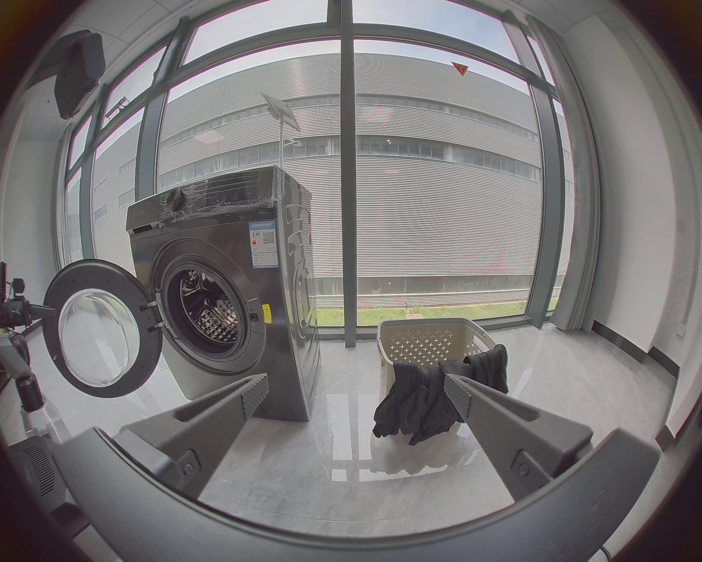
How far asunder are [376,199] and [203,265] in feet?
2.902

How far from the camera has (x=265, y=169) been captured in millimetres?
366

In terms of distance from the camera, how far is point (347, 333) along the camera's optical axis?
1.062m

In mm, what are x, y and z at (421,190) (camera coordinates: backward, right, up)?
(-983, 401, 517)

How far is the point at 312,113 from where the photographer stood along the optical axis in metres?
0.842

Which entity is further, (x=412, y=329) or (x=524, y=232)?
(x=524, y=232)

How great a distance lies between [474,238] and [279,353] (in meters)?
1.232

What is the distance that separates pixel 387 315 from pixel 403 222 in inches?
23.08

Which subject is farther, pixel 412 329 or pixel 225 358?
pixel 412 329

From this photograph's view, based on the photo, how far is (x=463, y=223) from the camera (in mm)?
1038

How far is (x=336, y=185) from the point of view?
3.165 feet

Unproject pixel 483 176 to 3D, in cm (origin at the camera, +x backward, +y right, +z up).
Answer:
(-94.7, 82.6, 65.4)

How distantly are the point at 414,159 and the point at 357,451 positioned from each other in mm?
1367

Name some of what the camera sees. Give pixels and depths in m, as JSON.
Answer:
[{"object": "basket", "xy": [431, 340], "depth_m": 0.702}, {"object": "black garment", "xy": [431, 400], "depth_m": 0.436}]

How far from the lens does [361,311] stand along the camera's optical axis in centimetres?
119.9

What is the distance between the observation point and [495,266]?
1119 millimetres

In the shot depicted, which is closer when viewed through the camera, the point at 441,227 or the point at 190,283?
the point at 190,283

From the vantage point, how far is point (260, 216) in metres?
0.390
